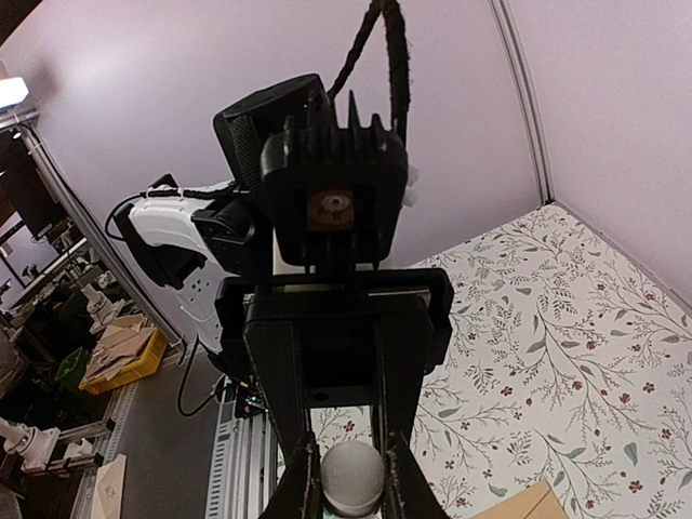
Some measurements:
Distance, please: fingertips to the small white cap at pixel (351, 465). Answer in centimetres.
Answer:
approx 1.5 centimetres
